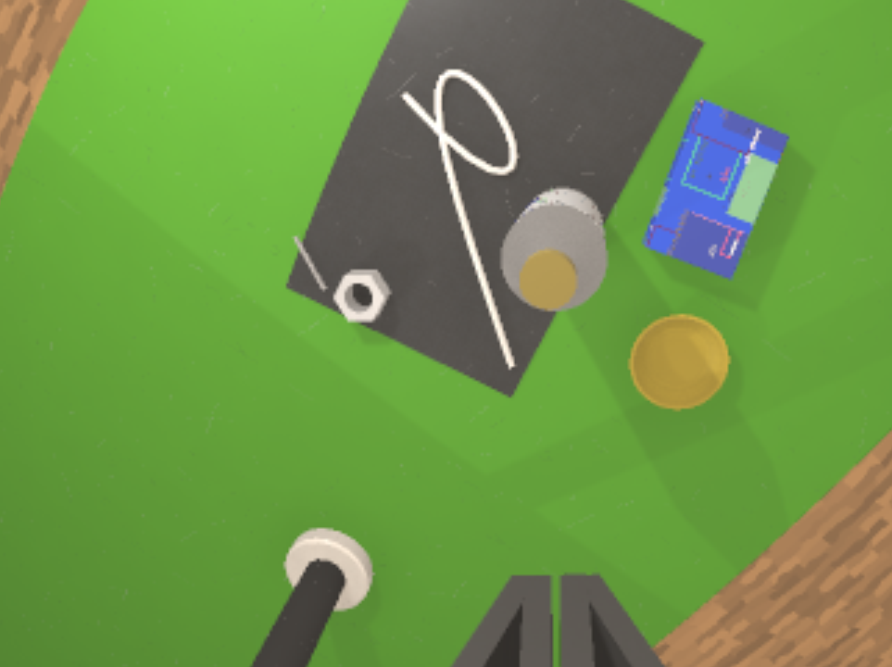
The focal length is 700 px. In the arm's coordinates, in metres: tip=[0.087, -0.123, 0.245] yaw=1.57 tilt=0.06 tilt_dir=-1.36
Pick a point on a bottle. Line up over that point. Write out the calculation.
Bottle: pixel (559, 234)
Spot straight below the gripper: (583, 233)
Gap right in the image ≈ -0.013 m
Gap up in the image ≈ 0.001 m
Image right, in the arm's axes = (cos(yaw), sin(yaw)) = (cos(1.57), sin(1.57)) = (0.001, 1.000)
Image up, in the arm's axes = (-sin(yaw), cos(yaw)) = (-1.000, 0.001)
Move = gap right * image right + gap up * image up = -0.013 * (0.001, 1.000) + 0.001 * (-1.000, 0.001) = (-0.001, -0.013) m
Goal = tip + move = (0.087, -0.123) + (-0.001, -0.013) = (0.086, -0.136) m
Length of the move = sqrt((-0.001)^2 + (-0.013)^2) = 0.013 m
Already lined up (within 0.02 m)? 0.013 < 0.02, so yes
